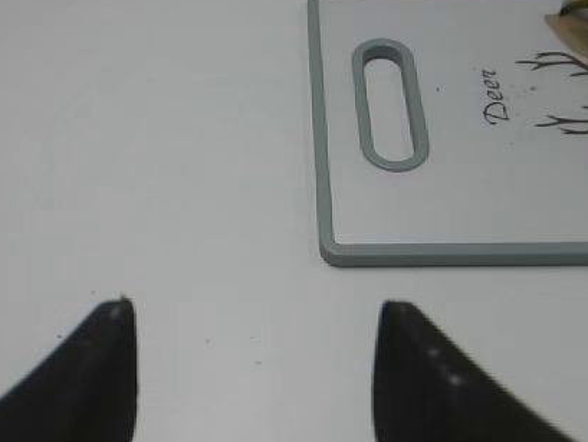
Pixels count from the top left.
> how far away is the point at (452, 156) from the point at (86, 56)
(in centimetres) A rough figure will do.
about 26 centimeters
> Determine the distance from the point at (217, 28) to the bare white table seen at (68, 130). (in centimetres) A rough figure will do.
about 13 centimeters
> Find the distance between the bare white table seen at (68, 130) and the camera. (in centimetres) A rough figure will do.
about 44 centimeters
